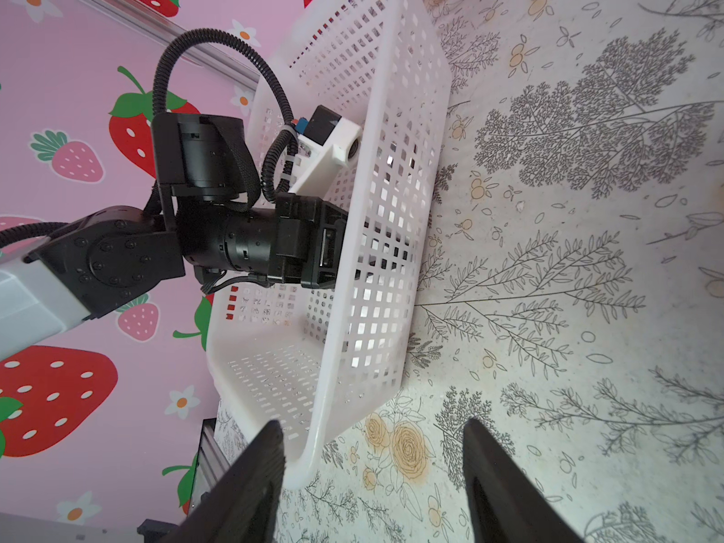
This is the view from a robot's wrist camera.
Prompt: What forward distance along the gripper's pointing direction separates the fingertips from the white perforated basket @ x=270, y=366? Use cm. Digits only.
Response: 18.4

Prompt: The white perforated basket on the left side of the tool? Yes or no?
Response: Yes.

